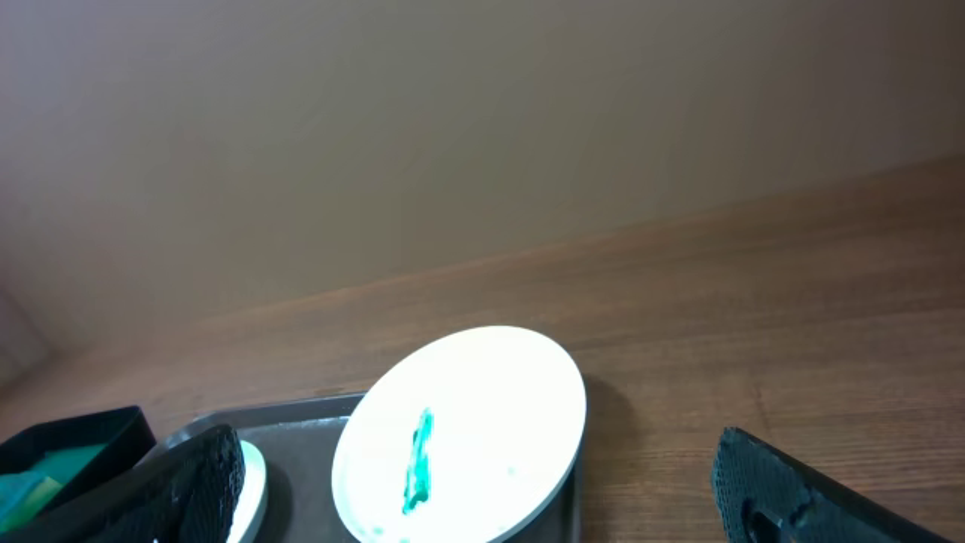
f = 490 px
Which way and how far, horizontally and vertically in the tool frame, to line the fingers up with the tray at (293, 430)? left by 16.8 centimeters / down by 24.3 centimeters
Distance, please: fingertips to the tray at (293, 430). 39.7 centimeters
